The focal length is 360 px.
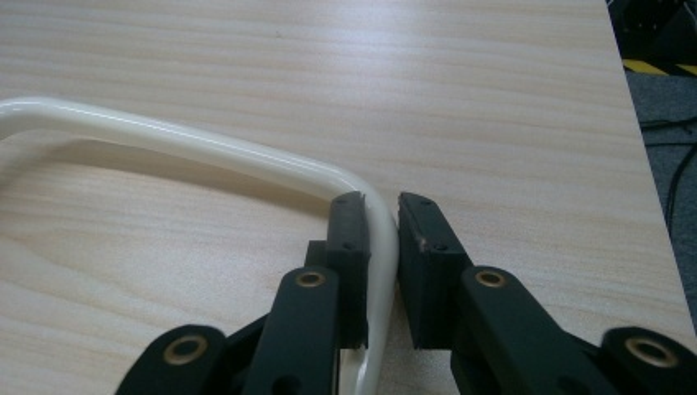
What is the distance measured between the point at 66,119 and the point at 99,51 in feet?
0.23

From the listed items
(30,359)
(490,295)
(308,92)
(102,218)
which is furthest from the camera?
(308,92)

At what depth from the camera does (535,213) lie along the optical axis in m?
0.13

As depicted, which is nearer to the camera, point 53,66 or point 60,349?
point 60,349

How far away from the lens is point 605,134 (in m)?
0.14

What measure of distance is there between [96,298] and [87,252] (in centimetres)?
1.8

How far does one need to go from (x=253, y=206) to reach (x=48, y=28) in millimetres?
160

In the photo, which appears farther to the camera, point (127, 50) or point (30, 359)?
point (127, 50)

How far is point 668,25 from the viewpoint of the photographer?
1.02 metres

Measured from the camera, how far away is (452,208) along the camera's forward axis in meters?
0.13

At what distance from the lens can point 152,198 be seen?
0.442 feet

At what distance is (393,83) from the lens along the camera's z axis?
158 millimetres

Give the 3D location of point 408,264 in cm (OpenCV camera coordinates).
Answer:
(1.5, 1.6, 8.7)

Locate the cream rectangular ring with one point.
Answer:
(204, 150)

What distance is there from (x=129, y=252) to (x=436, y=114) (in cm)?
12.9

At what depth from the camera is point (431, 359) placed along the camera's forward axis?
0.322 feet

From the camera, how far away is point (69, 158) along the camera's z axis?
14.5 cm

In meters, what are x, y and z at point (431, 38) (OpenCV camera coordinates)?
(0.041, -0.077, 0.171)
